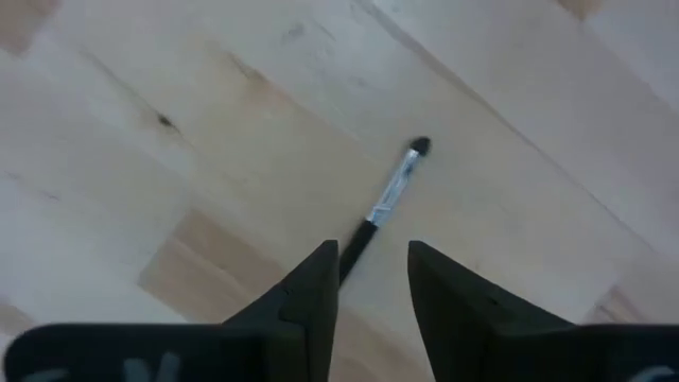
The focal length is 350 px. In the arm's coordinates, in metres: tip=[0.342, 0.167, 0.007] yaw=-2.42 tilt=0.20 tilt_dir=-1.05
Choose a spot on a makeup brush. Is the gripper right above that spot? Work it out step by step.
Makeup brush: pixel (387, 202)
Where the gripper would land: (366, 234)
Offset right in the image ≈ 0.008 m
Offset up in the image ≈ 0.012 m
Image right, in the arm's axes = (cos(yaw), sin(yaw)) = (cos(-2.42), sin(-2.42)) = (-0.751, -0.661)
Image up, in the arm's axes = (-sin(yaw), cos(yaw)) = (0.661, -0.751)
Move = offset right × image right + offset up × image up = 0.008 × (-0.751, -0.661) + 0.012 × (0.661, -0.751) = (0.002, -0.014) m
Goal = tip + move = (0.342, 0.167) + (0.002, -0.014) = (0.344, 0.153) m
Length of the move = √(0.002² + (-0.014)²) = 0.014 m
Lined up (within 0.02 m)? 0.014 < 0.02, so yes
